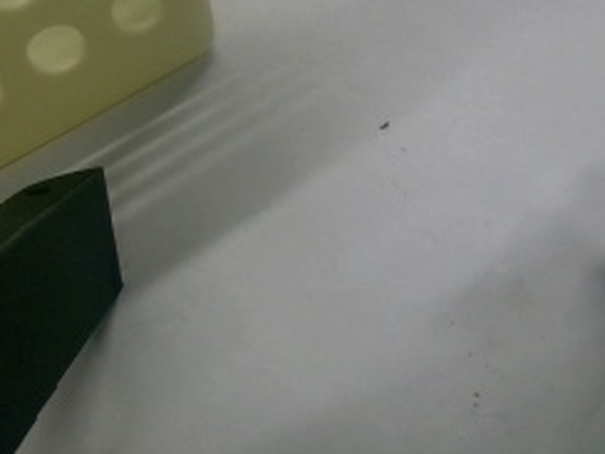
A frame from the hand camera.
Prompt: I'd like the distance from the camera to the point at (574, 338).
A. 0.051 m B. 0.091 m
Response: B

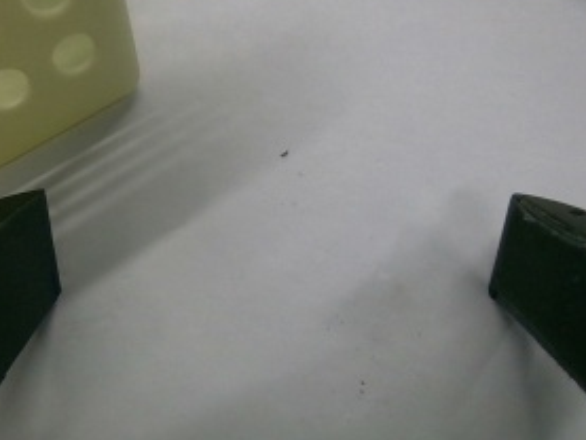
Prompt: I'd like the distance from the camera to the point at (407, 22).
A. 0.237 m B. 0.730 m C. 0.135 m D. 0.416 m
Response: C

